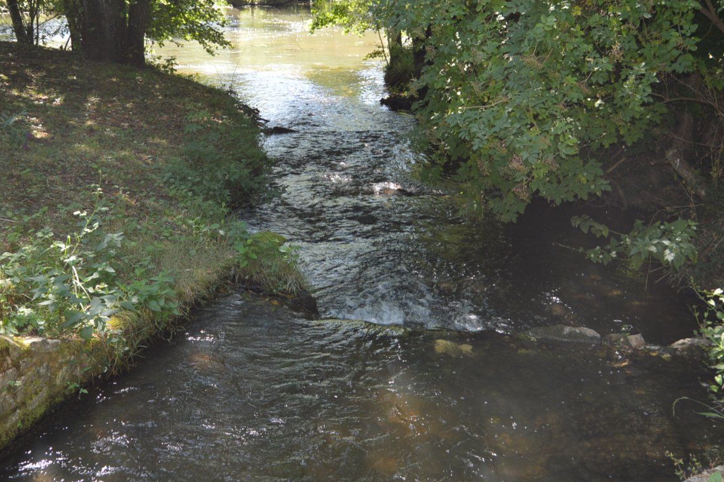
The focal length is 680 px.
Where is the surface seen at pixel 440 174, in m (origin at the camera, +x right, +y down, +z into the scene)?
(1.04, -0.90, 9.36)

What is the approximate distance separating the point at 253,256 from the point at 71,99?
15.3 feet

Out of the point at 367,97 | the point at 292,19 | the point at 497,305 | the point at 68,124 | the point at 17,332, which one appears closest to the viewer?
the point at 17,332

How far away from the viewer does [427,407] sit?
16.2ft

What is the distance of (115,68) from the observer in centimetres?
1118

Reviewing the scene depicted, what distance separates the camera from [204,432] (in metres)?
4.45

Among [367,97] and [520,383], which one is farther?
[367,97]

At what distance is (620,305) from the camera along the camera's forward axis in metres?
6.76

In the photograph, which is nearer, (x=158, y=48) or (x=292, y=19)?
(x=158, y=48)

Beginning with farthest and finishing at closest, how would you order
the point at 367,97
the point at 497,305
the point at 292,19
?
the point at 292,19 → the point at 367,97 → the point at 497,305

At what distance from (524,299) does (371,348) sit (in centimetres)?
190

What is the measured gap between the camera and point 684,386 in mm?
5361

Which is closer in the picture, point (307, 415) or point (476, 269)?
point (307, 415)

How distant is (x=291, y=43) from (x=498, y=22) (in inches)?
785

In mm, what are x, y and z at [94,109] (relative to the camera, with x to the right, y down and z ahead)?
(-3799, -1863, 9276)

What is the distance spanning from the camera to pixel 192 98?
36.9ft

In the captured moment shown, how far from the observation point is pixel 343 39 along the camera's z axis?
2574cm

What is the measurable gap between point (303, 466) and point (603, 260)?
4.40 metres

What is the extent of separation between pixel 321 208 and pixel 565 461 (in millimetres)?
5161

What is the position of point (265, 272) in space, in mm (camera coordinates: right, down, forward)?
(-945, 296, 6598)

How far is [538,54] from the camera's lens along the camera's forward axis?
5.12 meters

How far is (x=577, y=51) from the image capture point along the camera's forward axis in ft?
16.7

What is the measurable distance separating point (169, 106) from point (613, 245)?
6648 millimetres
